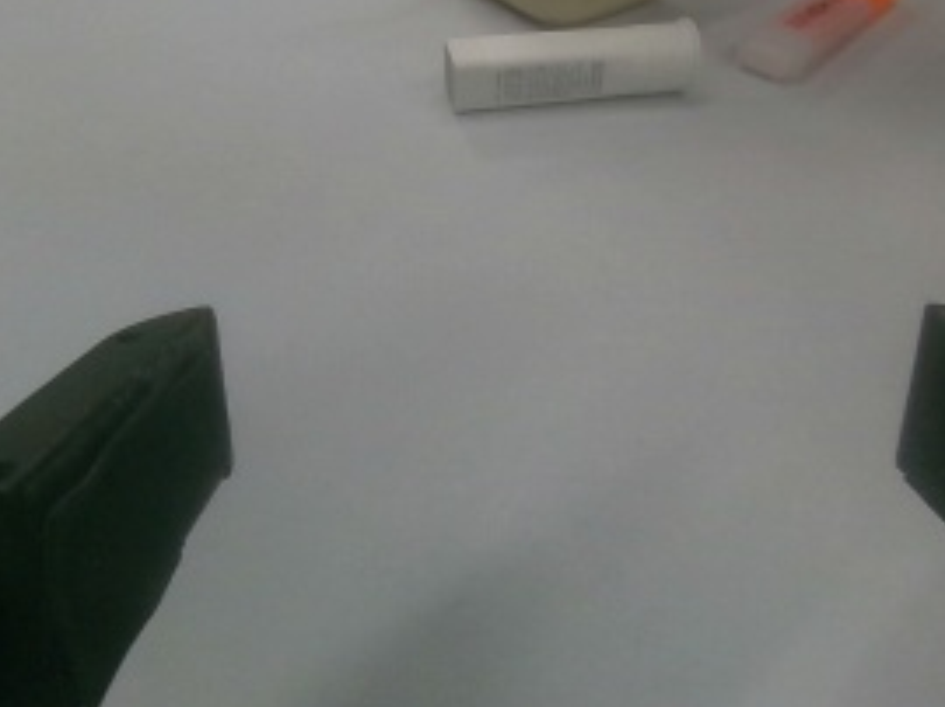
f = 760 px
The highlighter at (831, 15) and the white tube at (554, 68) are 0.13 m apart.
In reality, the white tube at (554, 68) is 0.02 m wide.
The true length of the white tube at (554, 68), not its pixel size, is 0.09 m.
